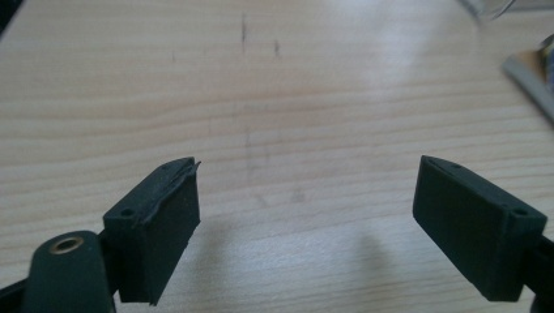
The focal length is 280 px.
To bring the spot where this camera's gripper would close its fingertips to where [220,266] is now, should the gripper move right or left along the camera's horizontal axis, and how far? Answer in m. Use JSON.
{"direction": "left", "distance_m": 0.032}

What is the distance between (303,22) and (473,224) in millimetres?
172

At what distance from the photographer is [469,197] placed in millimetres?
74

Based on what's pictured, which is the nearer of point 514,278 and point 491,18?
point 514,278

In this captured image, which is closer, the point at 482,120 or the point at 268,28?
the point at 482,120

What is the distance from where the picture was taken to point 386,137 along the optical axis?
149mm

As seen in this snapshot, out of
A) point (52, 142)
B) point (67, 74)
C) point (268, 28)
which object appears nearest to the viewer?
point (52, 142)

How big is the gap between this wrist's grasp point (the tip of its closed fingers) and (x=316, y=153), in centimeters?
3.2

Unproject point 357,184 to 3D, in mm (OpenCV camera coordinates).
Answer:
(38, 13, 134)

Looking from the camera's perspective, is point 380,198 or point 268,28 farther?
point 268,28

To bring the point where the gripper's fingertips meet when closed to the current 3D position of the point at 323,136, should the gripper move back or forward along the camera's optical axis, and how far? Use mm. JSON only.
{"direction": "forward", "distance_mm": 35}

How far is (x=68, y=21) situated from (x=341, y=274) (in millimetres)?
234

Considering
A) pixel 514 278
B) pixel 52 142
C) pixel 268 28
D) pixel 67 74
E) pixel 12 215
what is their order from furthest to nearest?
1. pixel 268 28
2. pixel 67 74
3. pixel 52 142
4. pixel 12 215
5. pixel 514 278

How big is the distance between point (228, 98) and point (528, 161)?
0.161 m

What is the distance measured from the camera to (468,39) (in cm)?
19.6

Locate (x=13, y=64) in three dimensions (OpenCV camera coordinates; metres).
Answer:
(-0.158, -0.056, 0.170)

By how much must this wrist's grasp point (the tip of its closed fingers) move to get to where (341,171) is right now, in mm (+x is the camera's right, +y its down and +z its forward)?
(22, 0, 24)

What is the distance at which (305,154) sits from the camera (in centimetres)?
14.2

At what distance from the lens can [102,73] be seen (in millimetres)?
168

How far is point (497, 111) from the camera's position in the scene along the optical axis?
16.2 cm

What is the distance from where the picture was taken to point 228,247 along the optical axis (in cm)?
11.7

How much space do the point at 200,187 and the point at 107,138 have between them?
5.7cm

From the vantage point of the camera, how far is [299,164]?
5.46 inches

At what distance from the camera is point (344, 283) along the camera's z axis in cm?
11.1

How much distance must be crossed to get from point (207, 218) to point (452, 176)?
9.4cm

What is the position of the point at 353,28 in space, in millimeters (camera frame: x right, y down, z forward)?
(53, -90, 198)

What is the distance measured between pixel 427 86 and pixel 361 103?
46mm
